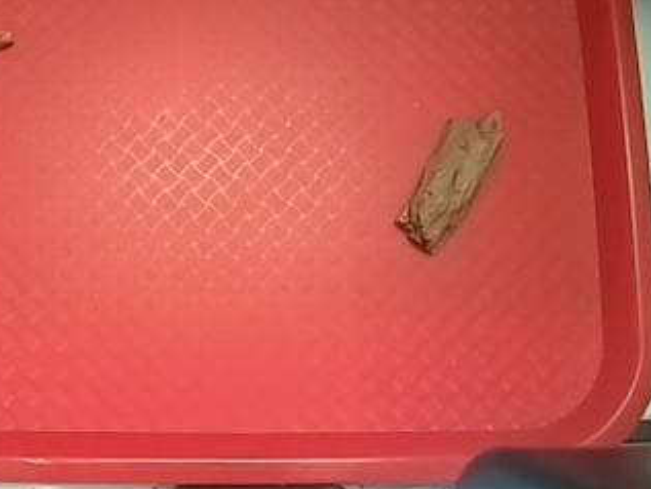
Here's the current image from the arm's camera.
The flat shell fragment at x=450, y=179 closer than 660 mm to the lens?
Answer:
yes
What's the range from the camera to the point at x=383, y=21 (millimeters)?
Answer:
320 mm
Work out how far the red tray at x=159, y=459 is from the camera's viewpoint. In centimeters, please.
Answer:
26.5 cm
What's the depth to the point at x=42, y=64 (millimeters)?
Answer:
288 mm
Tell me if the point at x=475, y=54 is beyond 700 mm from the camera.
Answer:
no
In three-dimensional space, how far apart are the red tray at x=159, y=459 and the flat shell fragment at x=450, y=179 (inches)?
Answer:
6.7 in
